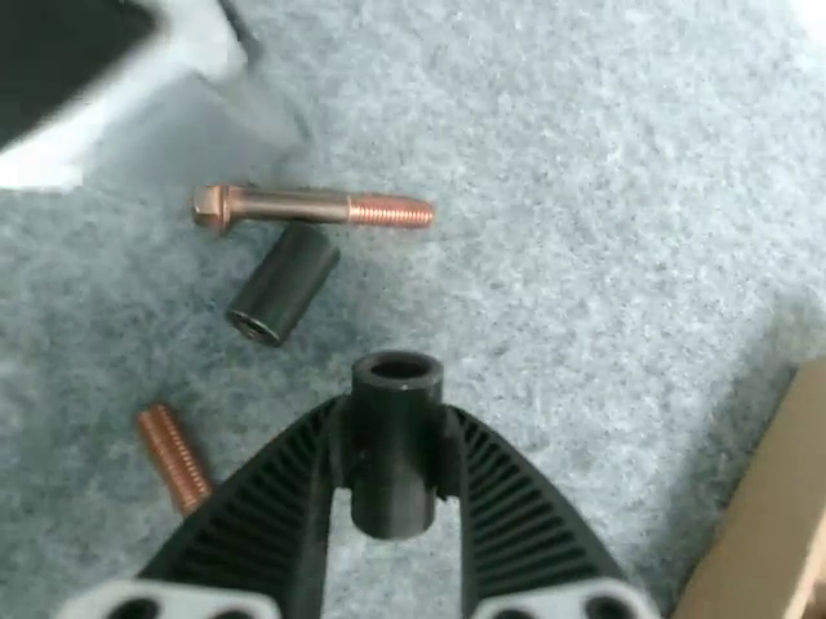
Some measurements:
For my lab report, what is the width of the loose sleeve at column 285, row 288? Around 18 mm
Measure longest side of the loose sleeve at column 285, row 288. Around 38 mm
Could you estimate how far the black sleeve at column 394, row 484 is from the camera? Around 118 mm
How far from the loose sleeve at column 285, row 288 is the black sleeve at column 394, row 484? Around 69 mm
